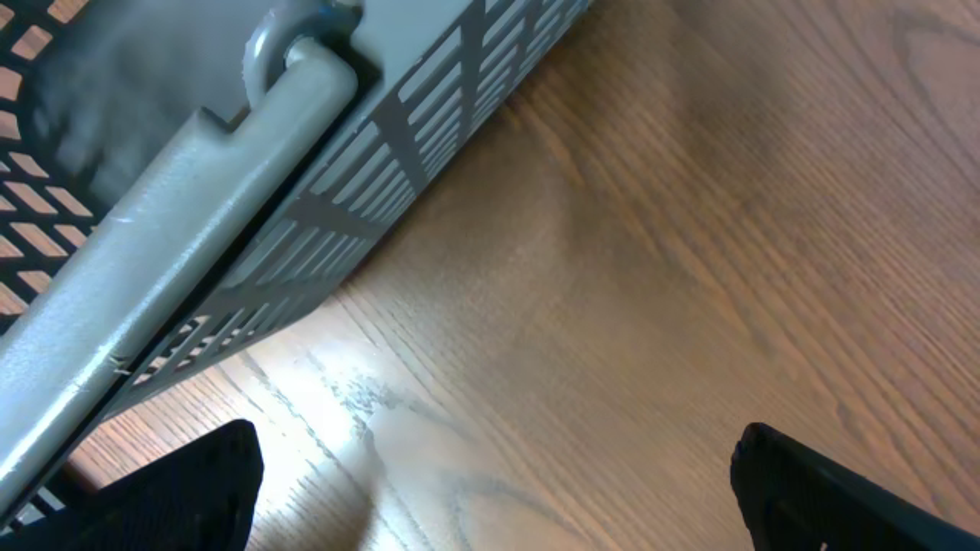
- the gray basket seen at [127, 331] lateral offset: left by 5.5 cm
